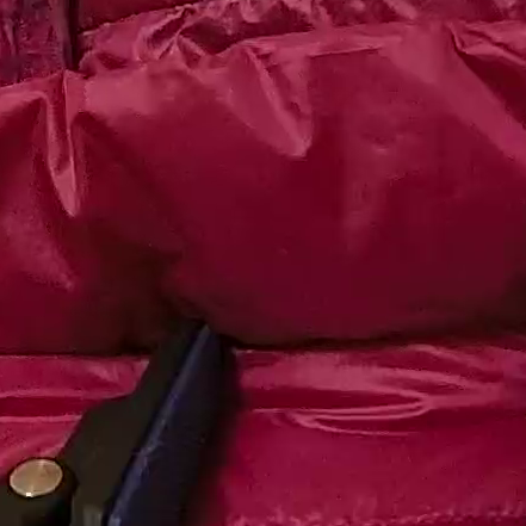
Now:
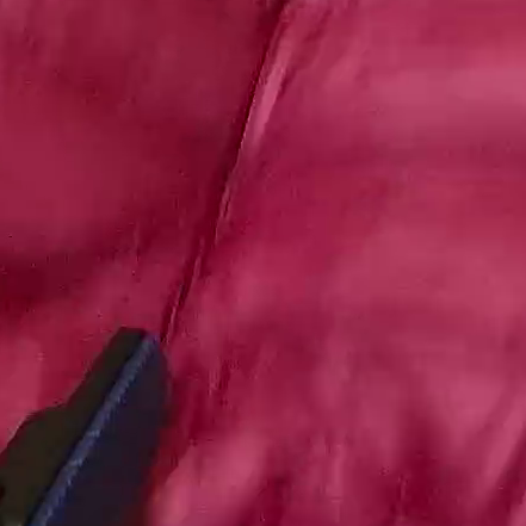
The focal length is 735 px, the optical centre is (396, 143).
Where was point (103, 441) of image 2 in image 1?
on the gripper
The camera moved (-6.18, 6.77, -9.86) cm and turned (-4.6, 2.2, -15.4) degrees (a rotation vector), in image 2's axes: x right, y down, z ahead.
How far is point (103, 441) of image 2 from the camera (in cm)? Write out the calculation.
Match in image 1: it moves with the camera, so can't triangulate
Depth by eye ≈ 8.4 cm
